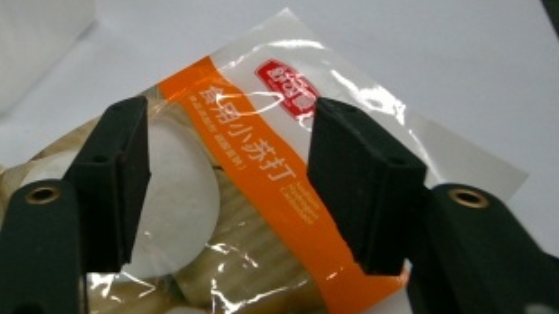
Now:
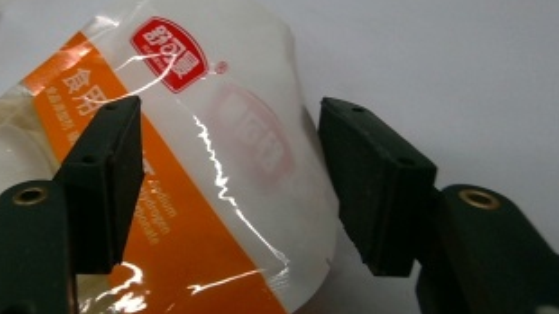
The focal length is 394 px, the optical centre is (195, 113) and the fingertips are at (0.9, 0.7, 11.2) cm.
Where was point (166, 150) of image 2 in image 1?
[300, 160]
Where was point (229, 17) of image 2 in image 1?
[335, 72]
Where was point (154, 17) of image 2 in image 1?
[272, 59]
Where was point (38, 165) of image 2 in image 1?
[199, 155]
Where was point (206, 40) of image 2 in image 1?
[319, 85]
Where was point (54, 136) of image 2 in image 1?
[205, 135]
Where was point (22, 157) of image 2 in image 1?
[186, 147]
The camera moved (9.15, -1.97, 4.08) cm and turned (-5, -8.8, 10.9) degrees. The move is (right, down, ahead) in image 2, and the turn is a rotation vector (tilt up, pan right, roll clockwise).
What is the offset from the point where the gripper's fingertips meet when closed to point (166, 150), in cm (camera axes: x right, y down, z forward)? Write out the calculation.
Match in image 1: (300, 160)
Lens distortion: small
Corrected for the turn = (300, 160) rotated by (5, 8.8, -10.9) degrees = (371, 100)
Parallax in x = 371 - 166 = 205 px
Pixels from centre = 371 - 195 = 176 px
Depth = (focal length · move right - pixels from centre · move ahead) / parallax = (394 · 9.15 - 176 · 4.08) / 205 = (3605.1 - 718.08) / 205 = 2887.02 / 205 = 14.1 cm
Right of the camera = (x - centre x) · depth / focal length = (166 - 195) · 14.1 / 394 = -1.0 cm
Down from the camera = (y - centre y) · depth / focal length = (150 - 113) · 14.1 / 394 = 1.3 cm
Offset = (right, down, depth) - fingertips = (-1.0, 1.3, 14.1) - (0.9, 0.7, 11.2) = (-1.9, 0.6, 2.9) cm
Between the fingers? no
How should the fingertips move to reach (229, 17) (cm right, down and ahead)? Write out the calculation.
Match in image 1: (335, 72)
Lens distortion: small
Corrected for the turn = (335, 72) rotated by (5, 8.8, -10.9) degrees = (395, -1)
Parallax in x = 395 - 229 = 166 px
Pixels from centre = 395 - 195 = 200 px
Depth = (focal length · move right - pixels from centre · move ahead) / parallax = (394 · 9.15 - 200 · 4.08) / 166 = (3605.1 - 816) / 166 = 2789.1 / 166 = 16.8 cm
Right of the camera = (x - centre x) · depth / focal length = (229 - 195) · 16.8 / 394 = 1.4 cm
Down from the camera = (y - centre y) · depth / focal length = (17 - 113) · 16.8 / 394 = -4.1 cm
Offset = (right, down, depth) - fingertips = (1.4, -4.1, 16.8) - (0.9, 0.7, 11.2) = (0.5, -4.8, 5.6) cm
Between the fingers? no
